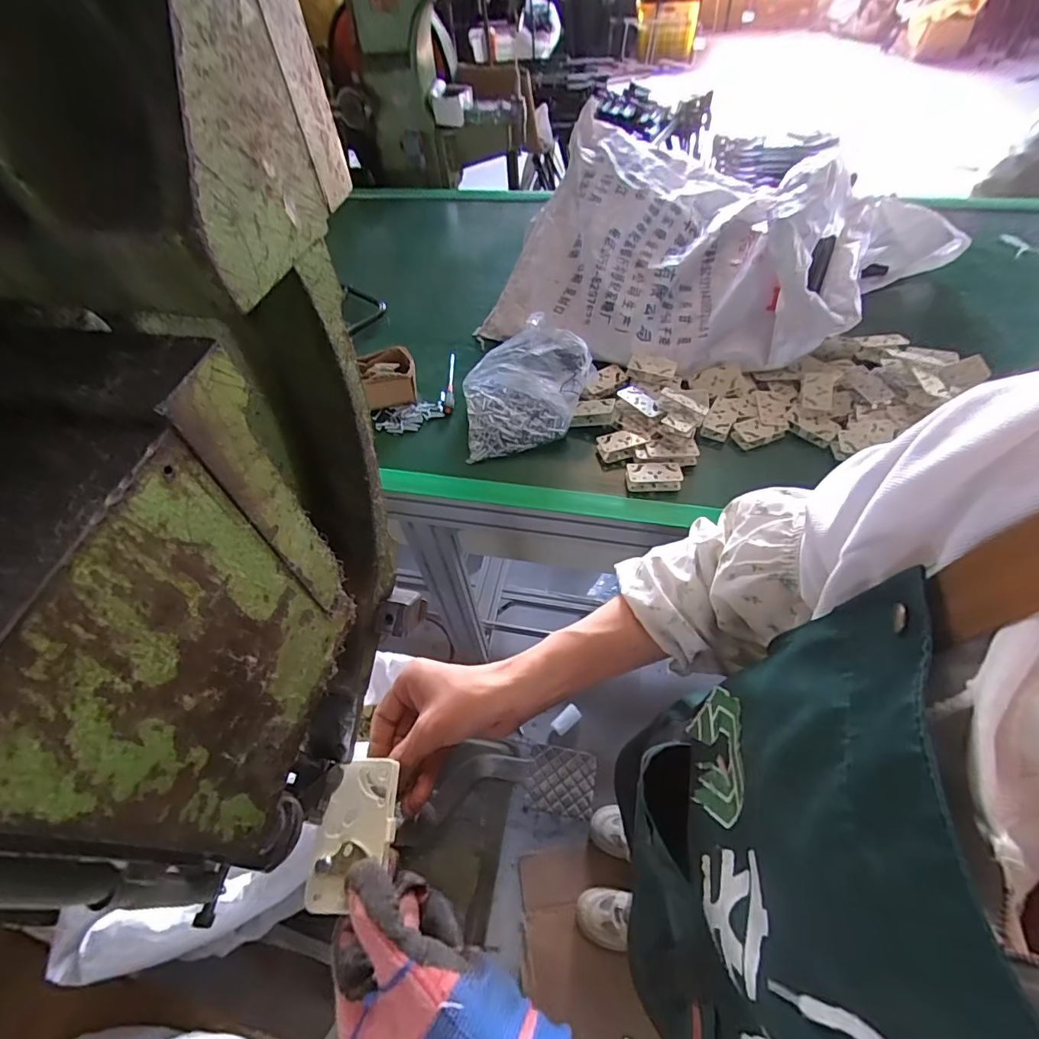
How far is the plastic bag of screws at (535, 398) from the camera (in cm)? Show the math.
Edge pixels: (533, 315), (533, 449)
Real size ≈ 22.2 cm
Size in the image = 449 - 315 = 134 px
Focal length ≈ 500 px
Depth = focal length × real size / size in the image = 500 × 22.2 / 134 = 82.8 cm
